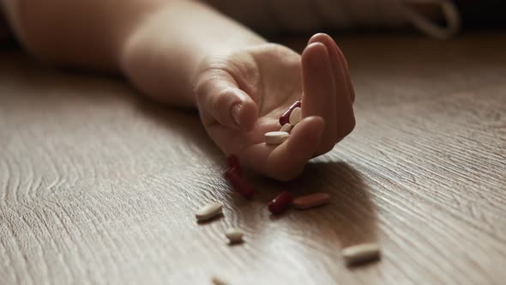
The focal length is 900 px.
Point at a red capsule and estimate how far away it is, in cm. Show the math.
Position in the image: (239, 183)
Endpoints: (226, 169), (251, 196)
Size in pixels = sqrt((251 - 226)^2 + (196 - 169)^2) = 37 px
True size ≈ 1.9 cm
Distance from the camera = focal length * true size / size in pixels = 900 * 1.9 / 37 = 46.2 cm
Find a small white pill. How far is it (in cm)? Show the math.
Position in the image: (361, 253)
Endpoints: (343, 257), (379, 250)
Size in pixels = sqrt((379 - 343)^2 + (257 - 250)^2) = 37 px
True size ≈ 1.6 cm
Distance from the camera = focal length * true size / size in pixels = 900 * 1.6 / 37 = 38.9 cm
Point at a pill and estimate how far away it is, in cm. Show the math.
Position in the image: (310, 200)
Endpoints: (292, 203), (329, 197)
Size in pixels = sqrt((329 - 292)^2 + (203 - 197)^2) = 37 px
True size ≈ 1.9 cm
Distance from the camera = focal length * true size / size in pixels = 900 * 1.9 / 37 = 46.2 cm
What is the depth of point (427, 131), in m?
0.53
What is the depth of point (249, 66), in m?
0.50
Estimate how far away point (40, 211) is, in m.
0.46
